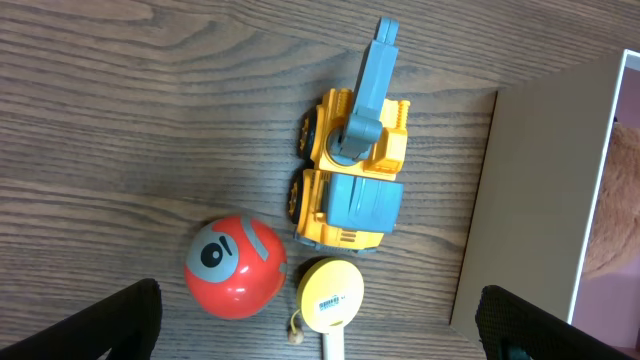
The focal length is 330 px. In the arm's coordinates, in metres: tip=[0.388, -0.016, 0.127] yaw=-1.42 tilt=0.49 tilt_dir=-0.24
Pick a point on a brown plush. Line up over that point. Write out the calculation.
Brown plush: pixel (614, 243)
Going straight down, the gripper lands at: (282, 227)
Gap right in the image ≈ 0.182 m
Gap up in the image ≈ -0.001 m
Image right, in the arm's axes = (cos(yaw), sin(yaw)) = (cos(-1.42), sin(-1.42)) = (0.150, -0.989)
Image up, in the arm's axes = (-sin(yaw), cos(yaw)) = (0.989, 0.150)
Move = gap right × image right + gap up × image up = 0.182 × (0.150, -0.989) + (-0.001) × (0.989, 0.150) = (0.026, -0.180) m
Goal = tip + move = (0.388, -0.016) + (0.026, -0.180) = (0.414, -0.196) m
Length of the move = √(0.026² + (-0.180)²) = 0.182 m
Lined up to begin with (within 0.02 m)? 0.182 ≥ 0.02, so no
